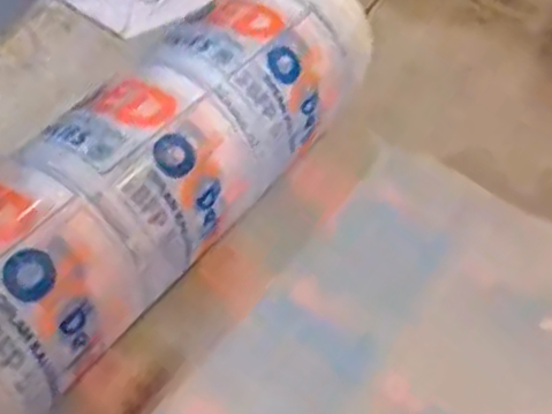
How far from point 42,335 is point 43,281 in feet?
0.079

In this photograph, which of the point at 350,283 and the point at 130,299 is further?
the point at 350,283

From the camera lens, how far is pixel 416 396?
1.482ft

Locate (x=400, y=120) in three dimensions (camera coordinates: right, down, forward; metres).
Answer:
(0.089, -0.062, 0.571)

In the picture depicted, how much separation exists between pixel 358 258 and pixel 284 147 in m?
0.085

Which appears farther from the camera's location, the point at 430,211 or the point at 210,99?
the point at 430,211

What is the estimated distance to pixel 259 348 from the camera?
46.0cm

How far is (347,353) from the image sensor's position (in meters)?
0.465

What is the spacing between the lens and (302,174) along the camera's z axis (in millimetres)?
529

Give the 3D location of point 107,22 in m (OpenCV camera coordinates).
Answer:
(-0.131, -0.143, 0.601)

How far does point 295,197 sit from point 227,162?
0.290 feet

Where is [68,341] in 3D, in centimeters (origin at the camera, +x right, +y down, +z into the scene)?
(-9.9, 6.4, 37.5)

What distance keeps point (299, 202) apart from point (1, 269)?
216 millimetres

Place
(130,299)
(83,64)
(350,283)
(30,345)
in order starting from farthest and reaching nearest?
(83,64) → (350,283) → (130,299) → (30,345)

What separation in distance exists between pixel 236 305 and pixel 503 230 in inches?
7.28

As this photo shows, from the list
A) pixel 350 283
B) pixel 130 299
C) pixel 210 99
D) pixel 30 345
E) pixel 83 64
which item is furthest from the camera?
pixel 83 64

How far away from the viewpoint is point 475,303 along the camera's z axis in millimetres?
493

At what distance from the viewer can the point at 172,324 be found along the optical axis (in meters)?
0.453

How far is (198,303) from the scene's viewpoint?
46.4cm

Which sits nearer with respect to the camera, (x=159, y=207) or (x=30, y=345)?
(x=30, y=345)

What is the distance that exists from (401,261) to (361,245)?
27 mm

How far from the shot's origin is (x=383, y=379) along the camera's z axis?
1.499 ft

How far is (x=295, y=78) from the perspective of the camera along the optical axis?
0.485 meters
